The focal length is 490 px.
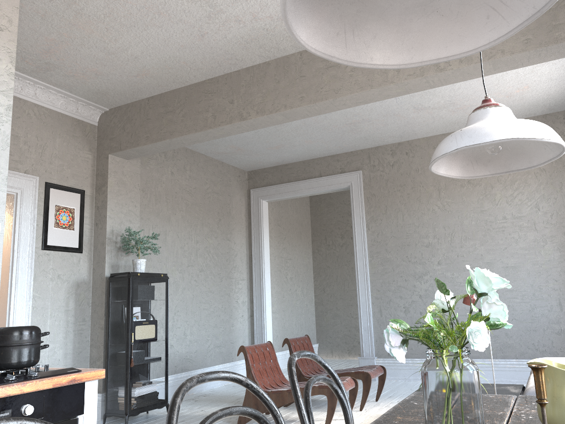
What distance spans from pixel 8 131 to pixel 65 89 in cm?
272

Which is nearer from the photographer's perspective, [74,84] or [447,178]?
[74,84]

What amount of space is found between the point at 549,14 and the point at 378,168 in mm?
3803

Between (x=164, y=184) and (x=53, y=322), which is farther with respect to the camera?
(x=164, y=184)

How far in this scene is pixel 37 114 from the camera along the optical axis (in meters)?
4.85

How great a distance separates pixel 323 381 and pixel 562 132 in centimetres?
570

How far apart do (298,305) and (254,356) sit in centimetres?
467

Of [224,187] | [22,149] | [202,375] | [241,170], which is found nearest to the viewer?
[202,375]

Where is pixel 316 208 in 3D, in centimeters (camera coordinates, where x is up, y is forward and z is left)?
(6, 1014, -27)

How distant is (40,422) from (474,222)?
6.23m

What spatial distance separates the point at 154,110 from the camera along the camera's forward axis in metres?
5.12

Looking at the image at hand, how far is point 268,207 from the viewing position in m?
8.70

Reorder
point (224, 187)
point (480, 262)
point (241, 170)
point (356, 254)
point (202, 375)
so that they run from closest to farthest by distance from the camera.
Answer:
1. point (202, 375)
2. point (480, 262)
3. point (356, 254)
4. point (224, 187)
5. point (241, 170)

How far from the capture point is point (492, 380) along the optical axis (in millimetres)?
6028

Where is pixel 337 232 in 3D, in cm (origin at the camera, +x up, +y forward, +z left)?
(-42, 984, -69)

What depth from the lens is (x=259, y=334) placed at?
761 cm

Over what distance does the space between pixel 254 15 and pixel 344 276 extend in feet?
21.6

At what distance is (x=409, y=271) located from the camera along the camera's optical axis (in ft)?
22.0

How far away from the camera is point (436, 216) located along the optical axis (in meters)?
6.66

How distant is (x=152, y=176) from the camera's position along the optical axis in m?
6.18

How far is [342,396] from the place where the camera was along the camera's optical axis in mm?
1683

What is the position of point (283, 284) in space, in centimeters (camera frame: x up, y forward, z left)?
(-130, 884, 36)
